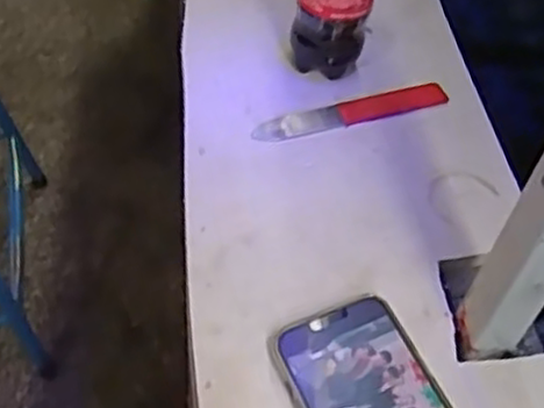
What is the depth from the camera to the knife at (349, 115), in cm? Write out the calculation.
Edges: (251, 136), (446, 93)
True size across the line of sight ≈ 16.1 cm
Size in the image = sqrt((446 - 251)^2 + (136 - 93)^2) = 200 px
Focal length ≈ 770 px
Distance = focal length * true size / size in the image = 770 * 16.1 / 200 = 62.0 cm
